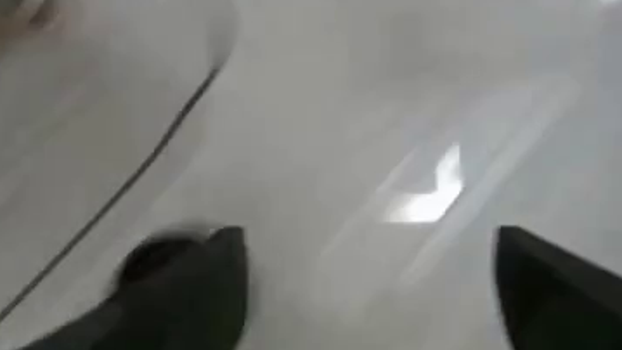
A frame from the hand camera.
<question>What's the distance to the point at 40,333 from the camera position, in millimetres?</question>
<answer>269 millimetres</answer>
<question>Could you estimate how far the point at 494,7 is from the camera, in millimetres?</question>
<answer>337 millimetres</answer>
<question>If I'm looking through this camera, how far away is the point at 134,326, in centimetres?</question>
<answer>6.6 centimetres</answer>
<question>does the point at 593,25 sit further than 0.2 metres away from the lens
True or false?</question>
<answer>True</answer>
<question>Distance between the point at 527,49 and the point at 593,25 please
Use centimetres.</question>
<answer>5.0 centimetres</answer>
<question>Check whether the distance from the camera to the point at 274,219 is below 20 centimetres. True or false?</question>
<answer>False</answer>
